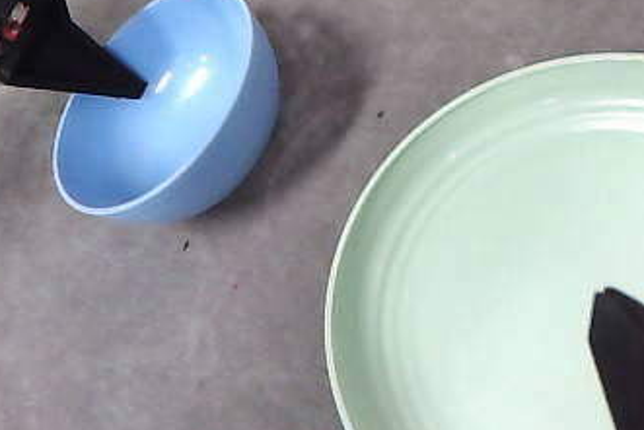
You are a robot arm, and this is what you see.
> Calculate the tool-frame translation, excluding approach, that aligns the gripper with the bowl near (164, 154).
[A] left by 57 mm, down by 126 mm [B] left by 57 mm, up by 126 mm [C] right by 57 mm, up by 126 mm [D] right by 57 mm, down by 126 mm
[A]
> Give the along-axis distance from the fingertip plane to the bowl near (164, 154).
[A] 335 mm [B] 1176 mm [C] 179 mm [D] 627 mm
[A]
